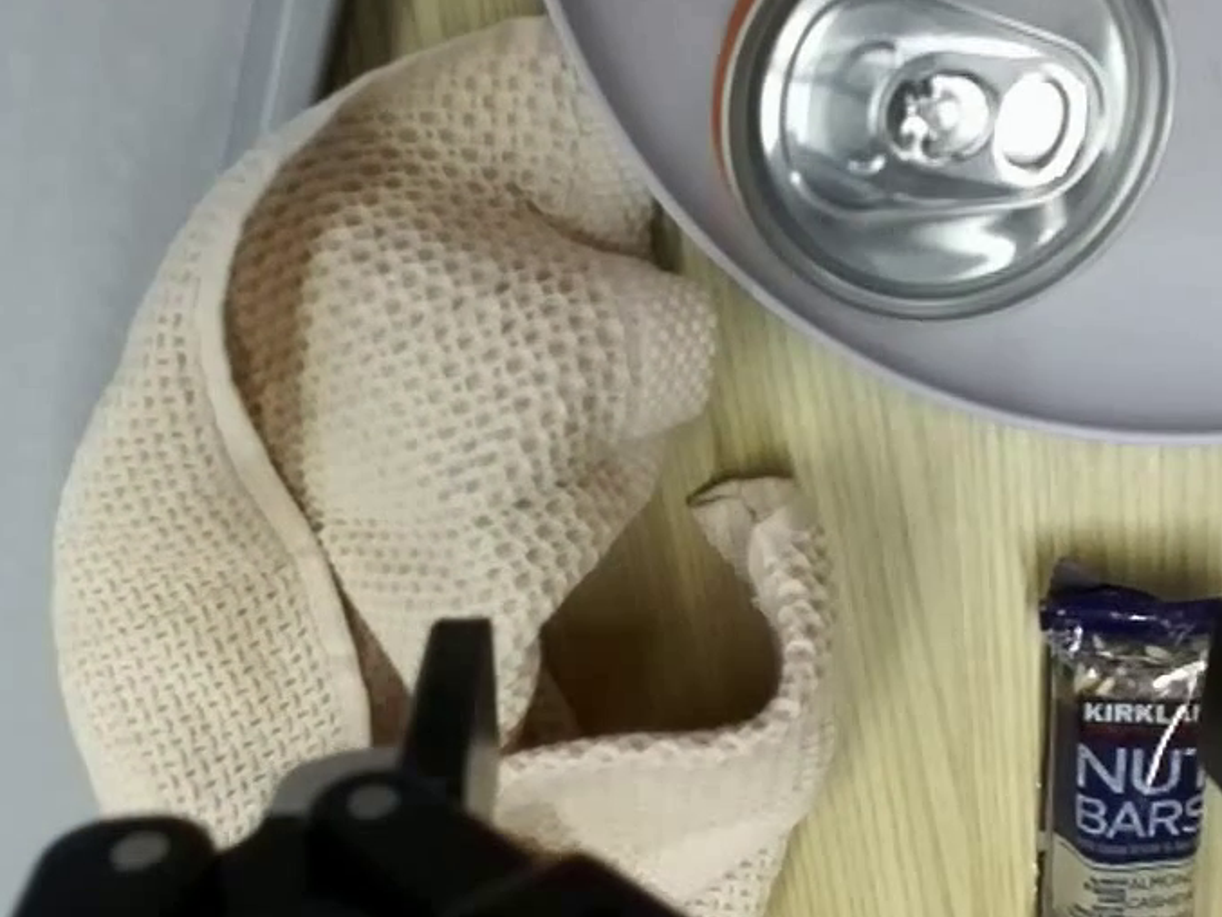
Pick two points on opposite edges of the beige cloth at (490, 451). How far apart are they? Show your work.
True size ~ 14.1 cm
Endpoints: (112, 381), (805, 511)
Size in pixels = sqrt((805 - 112)**2 + (511 - 381)**2) = 705 px
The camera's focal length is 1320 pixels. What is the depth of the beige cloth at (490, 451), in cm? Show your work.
Depth = focal length * true size / size in pixels = 1320 * 14.1 / 705 = 26.4 cm
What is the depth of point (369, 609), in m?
0.299
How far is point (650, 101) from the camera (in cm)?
25.6
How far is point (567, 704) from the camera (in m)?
0.331
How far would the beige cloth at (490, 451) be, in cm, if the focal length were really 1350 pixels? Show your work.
Depth = focal length * true size / size in pixels = 1350 * 14.1 / 705 = 27.0 cm
